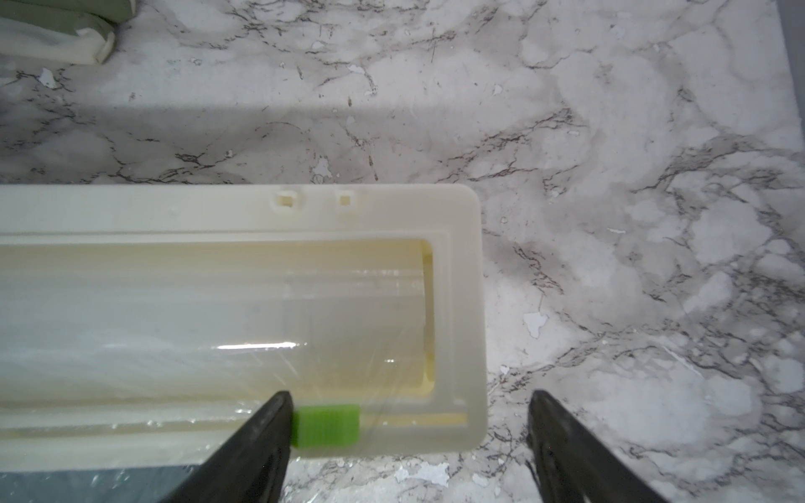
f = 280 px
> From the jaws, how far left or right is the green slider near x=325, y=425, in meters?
Left: 0.028 m.
